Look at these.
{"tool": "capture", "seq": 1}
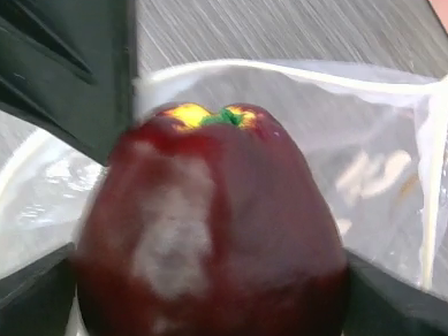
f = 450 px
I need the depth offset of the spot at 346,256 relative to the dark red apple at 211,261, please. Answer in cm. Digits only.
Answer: 3.8
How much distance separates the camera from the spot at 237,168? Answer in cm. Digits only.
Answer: 10.4
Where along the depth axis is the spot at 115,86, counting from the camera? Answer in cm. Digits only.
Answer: 13.1
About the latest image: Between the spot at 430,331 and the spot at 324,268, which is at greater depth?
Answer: spot at 324,268
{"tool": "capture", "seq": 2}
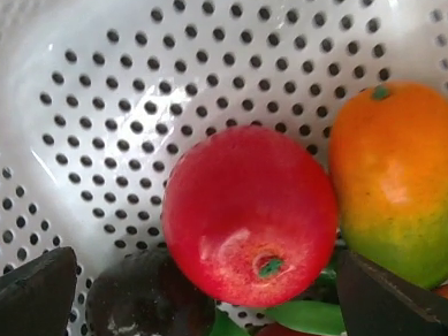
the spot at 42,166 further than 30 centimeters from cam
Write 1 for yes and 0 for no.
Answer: 0
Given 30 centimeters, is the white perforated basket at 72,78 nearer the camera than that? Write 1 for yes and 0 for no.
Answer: 1
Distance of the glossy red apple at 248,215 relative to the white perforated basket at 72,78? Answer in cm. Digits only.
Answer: 10.4
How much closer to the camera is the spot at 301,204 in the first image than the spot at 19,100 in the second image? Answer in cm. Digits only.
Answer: 9.5
